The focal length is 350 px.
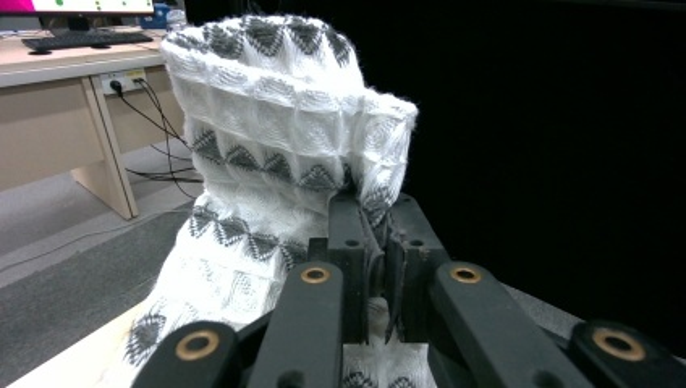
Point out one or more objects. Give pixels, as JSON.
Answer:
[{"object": "sock", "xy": [267, 128]}]

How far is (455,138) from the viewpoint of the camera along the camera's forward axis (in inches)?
40.84

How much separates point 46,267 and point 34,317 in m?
0.267

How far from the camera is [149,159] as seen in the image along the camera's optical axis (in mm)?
2091

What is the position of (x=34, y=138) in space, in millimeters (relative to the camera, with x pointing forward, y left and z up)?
(1251, 1107, 202)

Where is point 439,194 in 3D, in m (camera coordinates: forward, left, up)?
(1.143, -0.314, -0.002)

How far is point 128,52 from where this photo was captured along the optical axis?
4.535 ft

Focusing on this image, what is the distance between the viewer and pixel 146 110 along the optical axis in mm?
1505

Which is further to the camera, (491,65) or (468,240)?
(468,240)

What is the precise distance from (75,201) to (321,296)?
2157 millimetres

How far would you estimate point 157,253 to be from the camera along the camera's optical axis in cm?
147.2

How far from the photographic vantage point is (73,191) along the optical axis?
1.821 meters

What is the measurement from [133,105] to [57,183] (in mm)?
837

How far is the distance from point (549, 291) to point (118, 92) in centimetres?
172.3

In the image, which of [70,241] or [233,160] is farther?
[70,241]

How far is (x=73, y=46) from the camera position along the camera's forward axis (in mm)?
1353

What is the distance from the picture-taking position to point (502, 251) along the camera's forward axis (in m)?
1.110

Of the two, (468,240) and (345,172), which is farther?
(468,240)
